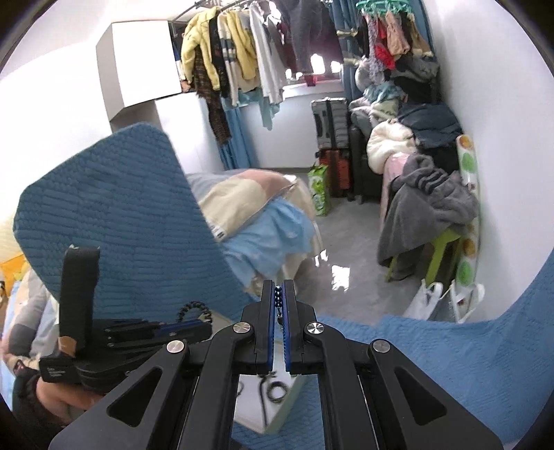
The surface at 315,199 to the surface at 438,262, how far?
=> 101.5 centimeters
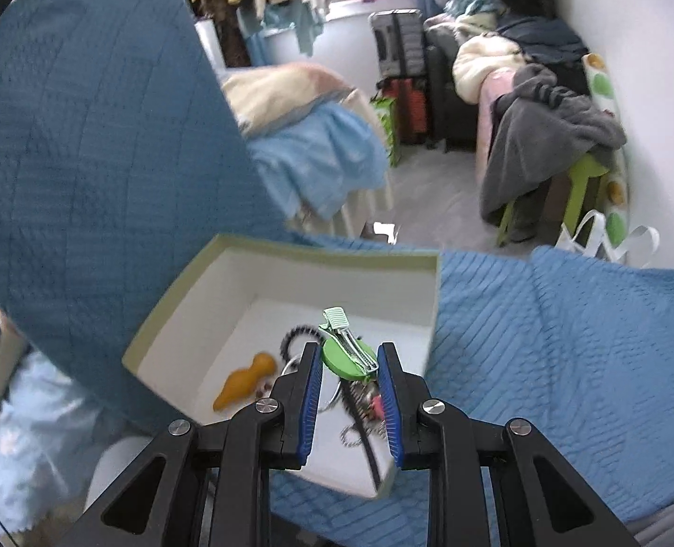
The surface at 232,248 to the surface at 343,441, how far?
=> 23.1 centimeters
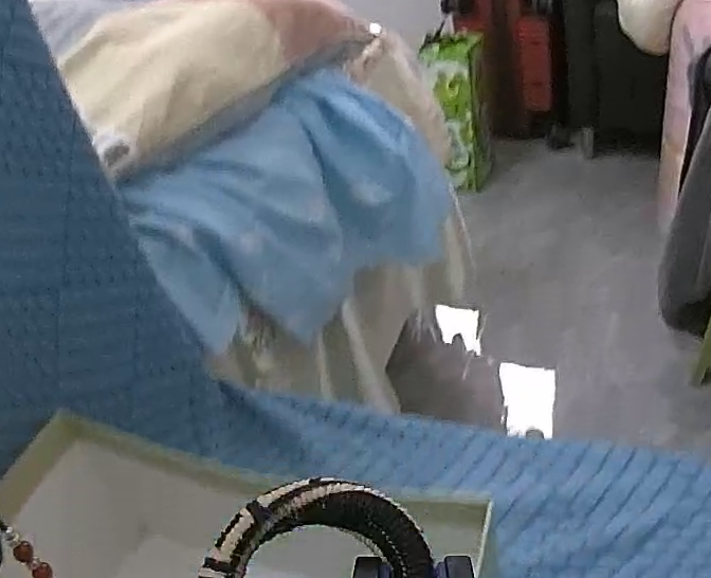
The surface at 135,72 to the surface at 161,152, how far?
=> 7.5 centimeters
